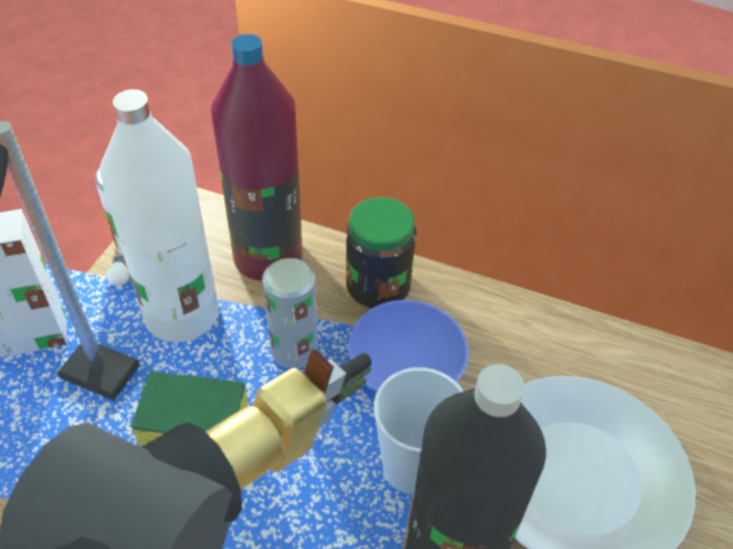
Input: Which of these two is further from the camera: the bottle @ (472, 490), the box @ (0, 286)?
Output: box
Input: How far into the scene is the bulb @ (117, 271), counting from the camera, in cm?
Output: 94.0
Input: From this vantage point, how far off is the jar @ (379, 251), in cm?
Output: 86.9
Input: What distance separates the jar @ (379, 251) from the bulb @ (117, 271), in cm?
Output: 32.0
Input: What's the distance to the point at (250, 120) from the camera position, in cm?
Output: 78.6
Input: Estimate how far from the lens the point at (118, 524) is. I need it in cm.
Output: 46.8
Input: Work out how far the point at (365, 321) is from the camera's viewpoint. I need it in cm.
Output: 90.0
